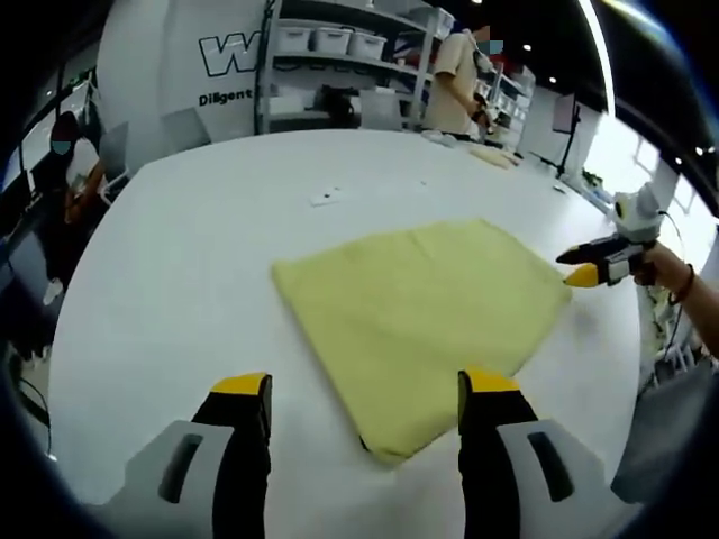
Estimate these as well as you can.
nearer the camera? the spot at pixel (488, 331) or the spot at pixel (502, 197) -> spot at pixel (488, 331)
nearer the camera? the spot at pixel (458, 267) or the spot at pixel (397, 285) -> spot at pixel (397, 285)
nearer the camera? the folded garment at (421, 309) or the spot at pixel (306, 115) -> folded garment at (421, 309)
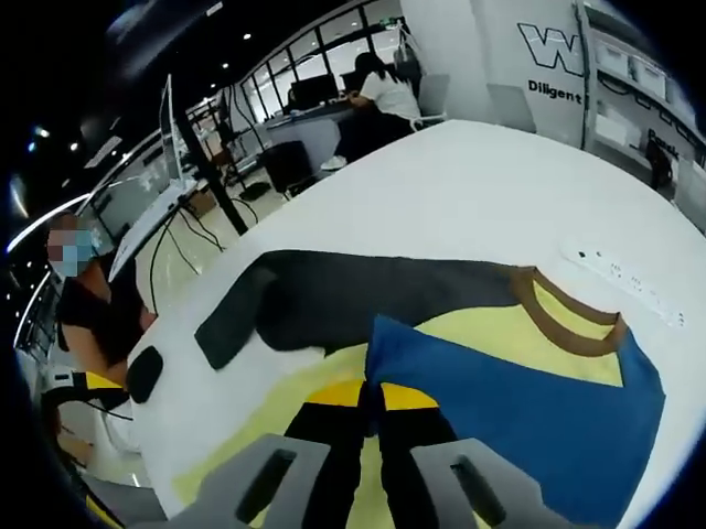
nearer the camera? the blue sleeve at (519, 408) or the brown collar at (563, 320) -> blue sleeve
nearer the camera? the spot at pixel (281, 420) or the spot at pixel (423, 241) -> spot at pixel (281, 420)
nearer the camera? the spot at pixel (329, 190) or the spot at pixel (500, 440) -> spot at pixel (500, 440)
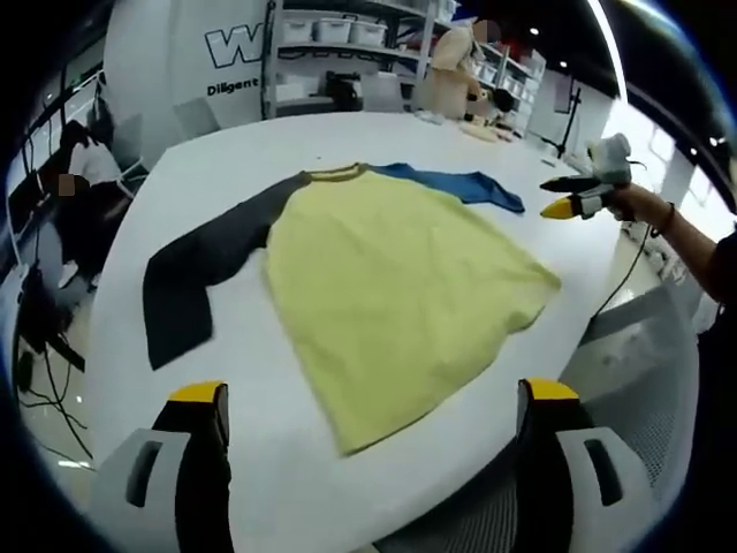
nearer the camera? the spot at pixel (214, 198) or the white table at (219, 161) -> spot at pixel (214, 198)
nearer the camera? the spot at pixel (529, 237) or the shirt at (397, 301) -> shirt at (397, 301)
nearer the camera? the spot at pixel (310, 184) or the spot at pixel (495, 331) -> spot at pixel (495, 331)
